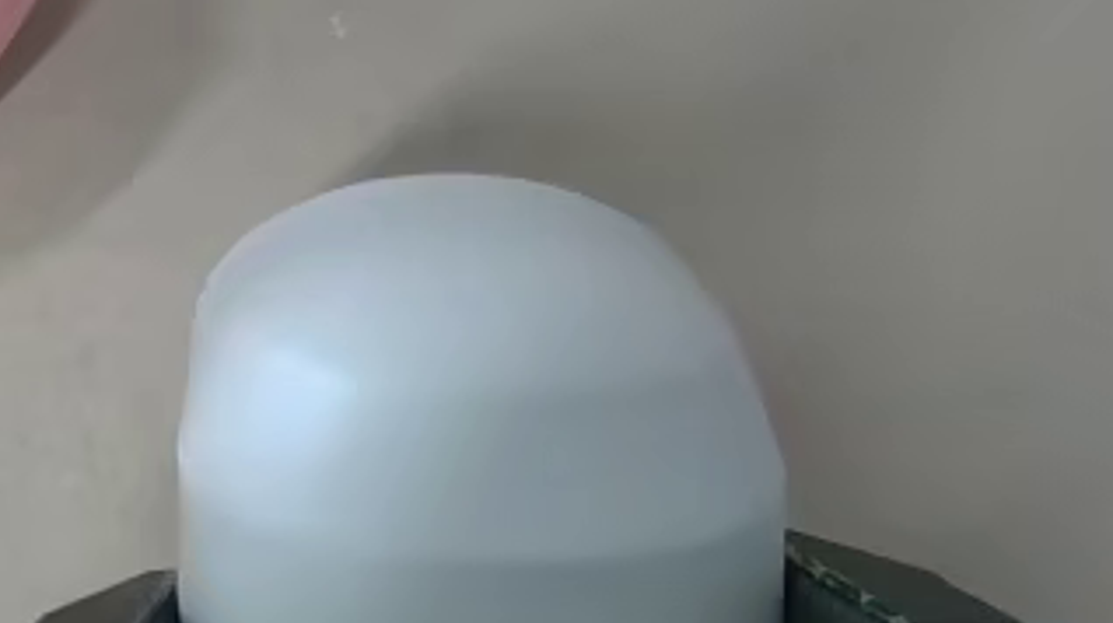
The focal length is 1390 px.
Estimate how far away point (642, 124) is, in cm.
11.0
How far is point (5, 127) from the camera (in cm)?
12.4
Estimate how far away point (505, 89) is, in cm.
11.4
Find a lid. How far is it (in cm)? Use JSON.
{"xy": [484, 491], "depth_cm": 8.3}
